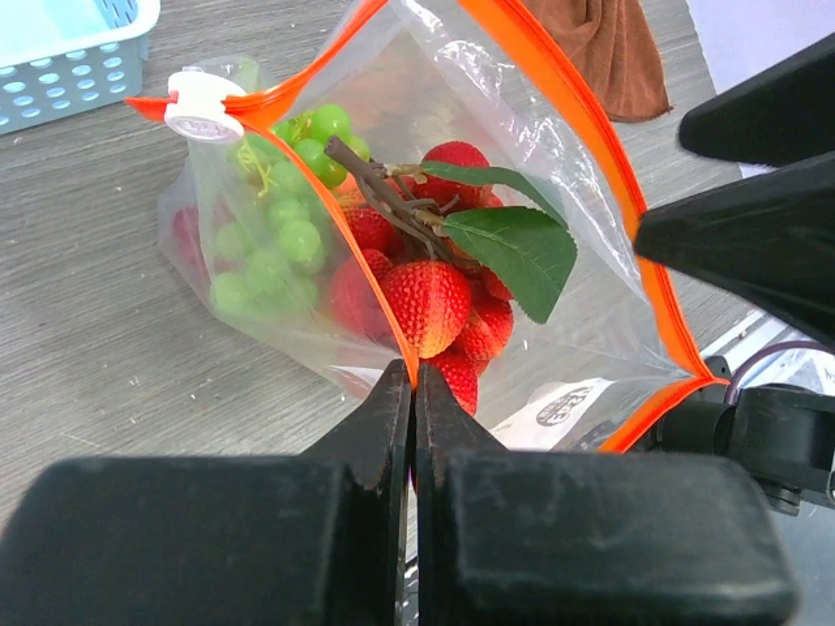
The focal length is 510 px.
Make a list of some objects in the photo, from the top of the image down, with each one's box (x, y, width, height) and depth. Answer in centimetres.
light blue plastic basket: [0, 0, 160, 134]; 23.1 cm
brown cloth: [523, 0, 149, 121]; 46.3 cm
red artificial lychee: [414, 141, 78, 72]; 19.4 cm
red artificial lychee: [344, 205, 59, 51]; 20.5 cm
red artificial lychee: [172, 206, 26, 35]; 31.3 cm
red artificial lychee: [445, 239, 38, 39]; 20.4 cm
red artificial lychee: [179, 241, 30, 35]; 31.5 cm
red artificial lychee: [381, 260, 90, 99]; 18.5 cm
red artificial lychee: [470, 266, 19, 37]; 21.0 cm
red artificial lychee: [481, 267, 32, 34]; 20.7 cm
red artificial lychee: [454, 295, 60, 66]; 21.2 cm

